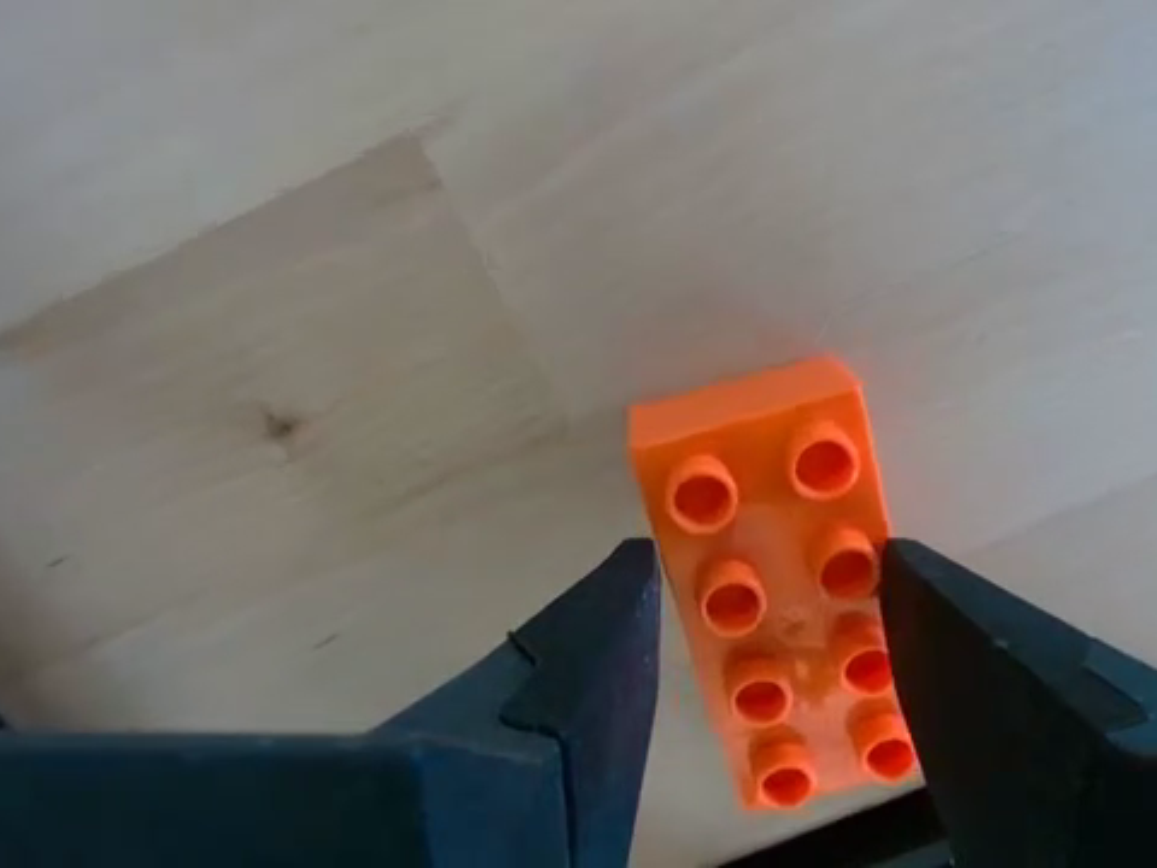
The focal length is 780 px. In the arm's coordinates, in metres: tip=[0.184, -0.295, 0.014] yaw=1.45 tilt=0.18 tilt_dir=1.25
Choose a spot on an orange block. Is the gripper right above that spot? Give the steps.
Orange block: at (774, 579)
Spot straight below the gripper: (758, 579)
Error right in the image ~ 0.002 m
Error up in the image ~ 0.000 m
Image right, in the arm's axes = (cos(yaw), sin(yaw)) = (cos(1.45), sin(1.45)) = (0.121, 0.993)
Image up, in the arm's axes = (-sin(yaw), cos(yaw)) = (-0.993, 0.121)
Move = error right * image right + error up * image up = 0.002 * (0.121, 0.993) + 0.000 * (-0.993, 0.121) = (0.000, 0.002) m
Goal = tip + move = (0.184, -0.295) + (0.000, 0.002) = (0.184, -0.293) m
Length of the move = sqrt(0.000**2 + 0.002**2) = 0.002 m
Lined up (within 0.02 m)? 0.002 < 0.02, so yes
